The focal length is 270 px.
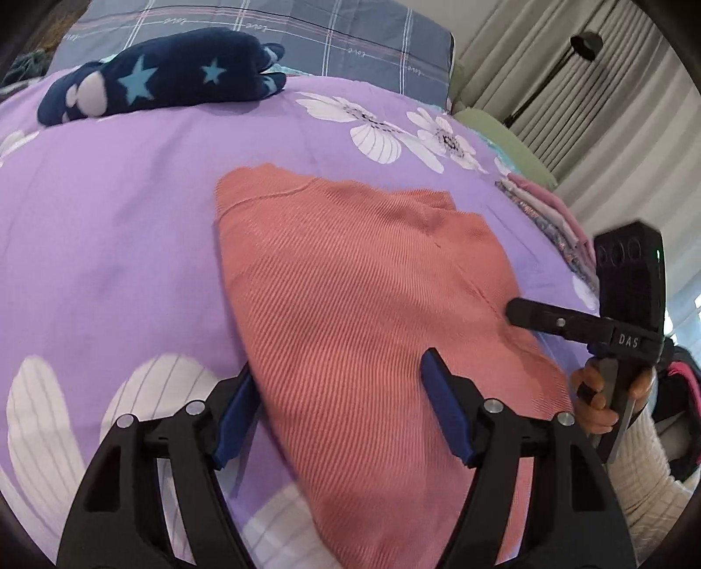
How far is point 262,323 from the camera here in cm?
9.8

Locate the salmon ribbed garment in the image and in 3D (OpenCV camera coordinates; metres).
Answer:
(351,314), at (0.001, 0.013, 0.113)

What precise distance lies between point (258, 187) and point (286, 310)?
0.248ft

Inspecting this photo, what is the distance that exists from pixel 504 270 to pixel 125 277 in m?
0.24

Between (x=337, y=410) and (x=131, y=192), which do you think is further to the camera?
(x=131, y=192)

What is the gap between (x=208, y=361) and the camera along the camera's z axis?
0.315 feet

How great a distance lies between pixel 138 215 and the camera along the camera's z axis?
0.11 metres

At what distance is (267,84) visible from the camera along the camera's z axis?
0.24 m

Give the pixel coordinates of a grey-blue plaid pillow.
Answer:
[333,39]

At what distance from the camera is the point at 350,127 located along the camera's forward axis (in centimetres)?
25.6

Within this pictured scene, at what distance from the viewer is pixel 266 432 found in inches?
3.57

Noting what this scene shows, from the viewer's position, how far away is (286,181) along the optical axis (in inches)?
5.71

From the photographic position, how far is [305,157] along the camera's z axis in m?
0.20

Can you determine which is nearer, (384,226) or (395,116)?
(384,226)

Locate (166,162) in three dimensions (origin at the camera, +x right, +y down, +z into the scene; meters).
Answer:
(-0.123, -0.083, 0.139)

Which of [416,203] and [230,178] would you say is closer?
[230,178]

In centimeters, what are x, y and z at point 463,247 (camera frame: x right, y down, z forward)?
(8.6, -2.7, 18.6)

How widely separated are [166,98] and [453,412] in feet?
1.10

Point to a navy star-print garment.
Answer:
(161, 79)

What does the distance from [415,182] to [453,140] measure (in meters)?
0.47
